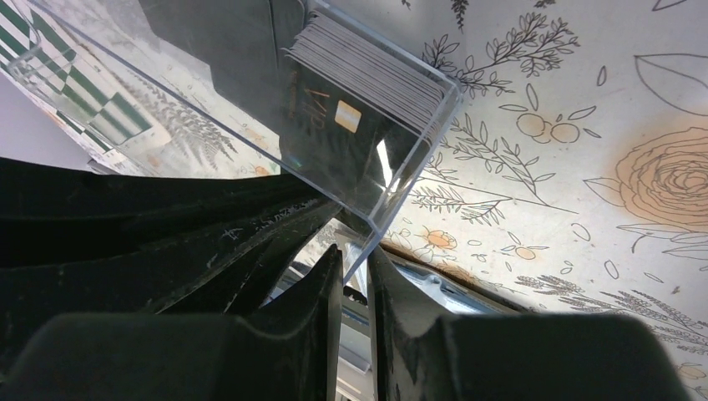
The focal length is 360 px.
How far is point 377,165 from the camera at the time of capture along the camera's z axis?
12.9 cm

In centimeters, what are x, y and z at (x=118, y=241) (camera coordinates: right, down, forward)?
(-6.9, 1.1, 10.4)

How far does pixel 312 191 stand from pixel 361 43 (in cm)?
6.0

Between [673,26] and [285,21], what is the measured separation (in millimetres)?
120

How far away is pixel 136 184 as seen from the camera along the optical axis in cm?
10.5

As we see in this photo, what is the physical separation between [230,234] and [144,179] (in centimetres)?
3.0

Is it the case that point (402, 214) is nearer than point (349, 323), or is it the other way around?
point (402, 214)

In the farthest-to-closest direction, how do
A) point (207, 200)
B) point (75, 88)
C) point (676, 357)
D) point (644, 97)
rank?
point (75, 88)
point (676, 357)
point (207, 200)
point (644, 97)

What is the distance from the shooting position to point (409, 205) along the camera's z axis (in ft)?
0.641

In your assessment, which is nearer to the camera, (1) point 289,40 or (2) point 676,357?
(1) point 289,40

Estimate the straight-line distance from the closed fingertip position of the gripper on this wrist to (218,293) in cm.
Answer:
5.6

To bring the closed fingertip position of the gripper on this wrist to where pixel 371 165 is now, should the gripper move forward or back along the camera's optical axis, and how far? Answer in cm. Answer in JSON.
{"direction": "back", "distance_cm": 1.9}

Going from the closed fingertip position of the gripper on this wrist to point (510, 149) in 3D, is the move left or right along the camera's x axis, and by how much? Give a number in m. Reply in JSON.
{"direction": "right", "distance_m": 0.057}

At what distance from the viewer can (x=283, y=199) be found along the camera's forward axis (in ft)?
0.453

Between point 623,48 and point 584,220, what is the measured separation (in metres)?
0.070

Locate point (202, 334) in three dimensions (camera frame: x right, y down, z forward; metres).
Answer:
(-0.014, 0.012, 0.033)

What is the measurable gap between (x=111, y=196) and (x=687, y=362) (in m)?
0.247

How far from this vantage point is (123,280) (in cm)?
8.5

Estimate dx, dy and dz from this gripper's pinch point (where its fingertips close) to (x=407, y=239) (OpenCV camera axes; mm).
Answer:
(32, 3, 76)

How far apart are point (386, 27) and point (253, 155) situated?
16.1 cm

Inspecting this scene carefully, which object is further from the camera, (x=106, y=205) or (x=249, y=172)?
(x=249, y=172)

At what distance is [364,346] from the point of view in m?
0.560

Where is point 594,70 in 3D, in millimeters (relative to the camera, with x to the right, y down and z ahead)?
(64, -36, 96)

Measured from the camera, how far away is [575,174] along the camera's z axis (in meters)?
0.124

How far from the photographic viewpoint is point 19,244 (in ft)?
0.283

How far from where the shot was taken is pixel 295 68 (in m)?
0.119

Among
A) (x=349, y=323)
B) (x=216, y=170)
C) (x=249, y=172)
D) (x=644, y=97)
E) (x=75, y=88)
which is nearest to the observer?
(x=644, y=97)
